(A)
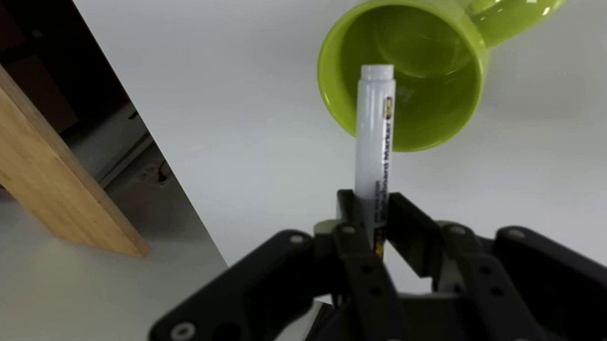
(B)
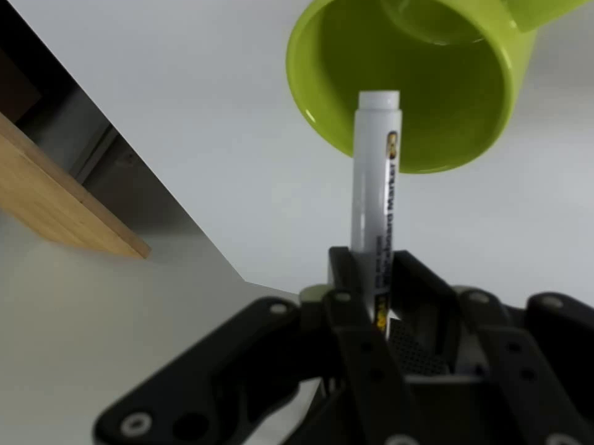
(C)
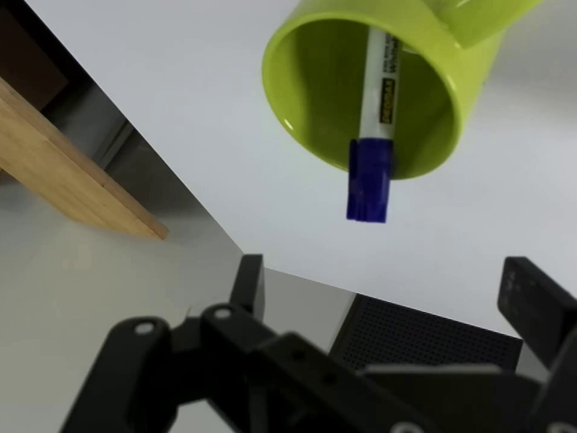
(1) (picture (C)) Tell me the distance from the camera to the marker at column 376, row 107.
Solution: 19.7 cm
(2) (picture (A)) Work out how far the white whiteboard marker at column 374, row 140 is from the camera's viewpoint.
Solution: 15.0 cm
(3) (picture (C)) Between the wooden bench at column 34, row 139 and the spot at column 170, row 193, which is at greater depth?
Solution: the spot at column 170, row 193
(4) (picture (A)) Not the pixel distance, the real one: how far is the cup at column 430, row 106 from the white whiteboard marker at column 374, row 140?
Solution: 9.8 cm
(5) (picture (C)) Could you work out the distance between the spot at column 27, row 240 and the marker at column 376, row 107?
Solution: 150.4 cm
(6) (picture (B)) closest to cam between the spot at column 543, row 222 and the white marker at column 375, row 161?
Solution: the white marker at column 375, row 161
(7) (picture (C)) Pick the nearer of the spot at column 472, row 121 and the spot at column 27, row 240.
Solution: the spot at column 472, row 121
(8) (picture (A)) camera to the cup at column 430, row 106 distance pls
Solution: 22.9 cm
